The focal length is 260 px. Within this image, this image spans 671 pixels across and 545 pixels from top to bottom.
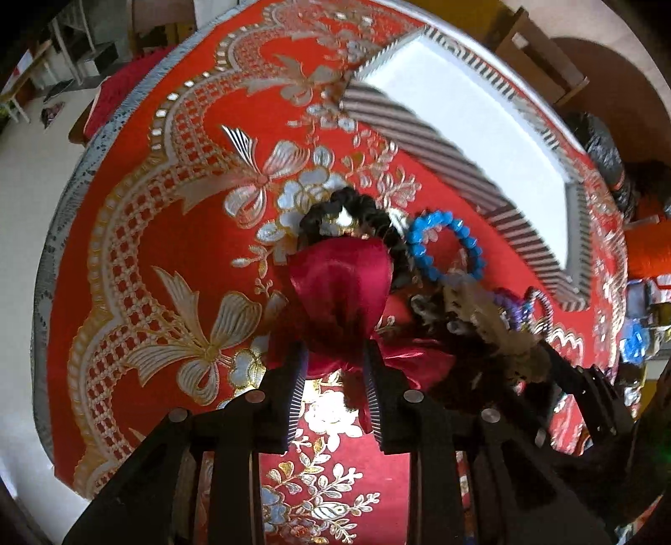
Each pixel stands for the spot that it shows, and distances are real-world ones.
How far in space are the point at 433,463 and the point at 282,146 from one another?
7.04 inches

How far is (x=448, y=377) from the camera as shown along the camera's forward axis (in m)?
0.16

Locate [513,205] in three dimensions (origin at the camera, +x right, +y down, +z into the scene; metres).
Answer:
(0.134, -0.058, 0.156)

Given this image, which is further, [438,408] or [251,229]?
[251,229]

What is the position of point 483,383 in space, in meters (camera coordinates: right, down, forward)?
(0.106, 0.073, 0.153)

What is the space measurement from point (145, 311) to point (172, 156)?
0.10 m

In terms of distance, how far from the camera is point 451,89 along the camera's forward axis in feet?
0.69

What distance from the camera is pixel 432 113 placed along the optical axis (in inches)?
7.58

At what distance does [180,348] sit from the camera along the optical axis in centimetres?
12.0

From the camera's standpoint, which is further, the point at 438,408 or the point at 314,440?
the point at 314,440

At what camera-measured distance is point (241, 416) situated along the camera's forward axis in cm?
6.7

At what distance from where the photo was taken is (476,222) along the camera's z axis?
0.617ft

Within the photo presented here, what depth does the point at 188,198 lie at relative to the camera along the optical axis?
13.1cm

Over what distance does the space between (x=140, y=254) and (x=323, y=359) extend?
12.2 cm

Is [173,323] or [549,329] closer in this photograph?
[173,323]

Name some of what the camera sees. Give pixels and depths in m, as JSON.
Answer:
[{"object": "red embroidered tablecloth", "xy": [159, 235], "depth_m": 0.124}, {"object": "dark braided scrunchie", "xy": [361, 206], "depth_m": 0.149}, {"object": "red satin bow", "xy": [336, 285], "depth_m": 0.120}]

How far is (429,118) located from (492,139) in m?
0.09

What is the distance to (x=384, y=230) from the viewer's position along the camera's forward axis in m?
0.15
